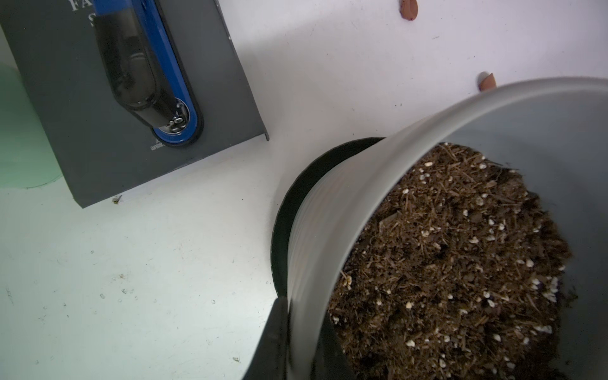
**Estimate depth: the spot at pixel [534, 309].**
149 mm from the camera.

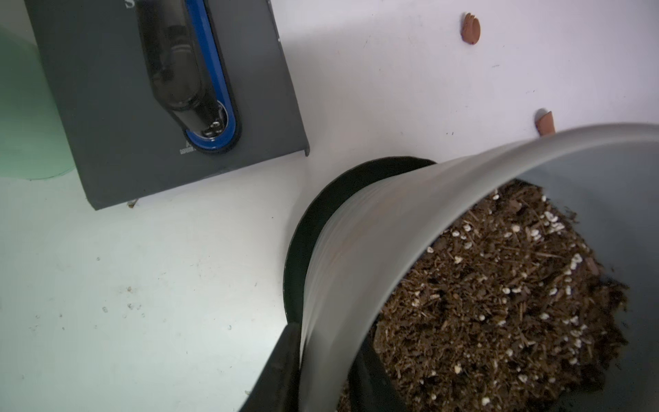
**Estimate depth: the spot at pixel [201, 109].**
133 mm from the camera.

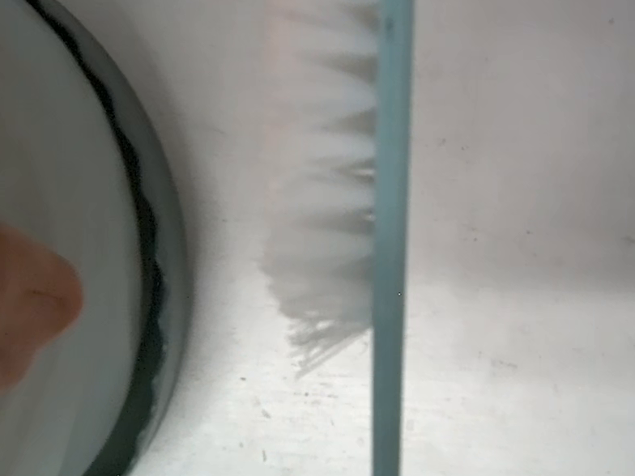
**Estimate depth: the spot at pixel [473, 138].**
169 mm from the camera.

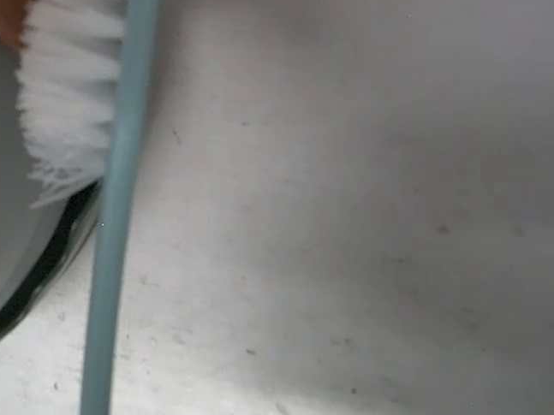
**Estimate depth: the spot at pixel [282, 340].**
149 mm from the camera.

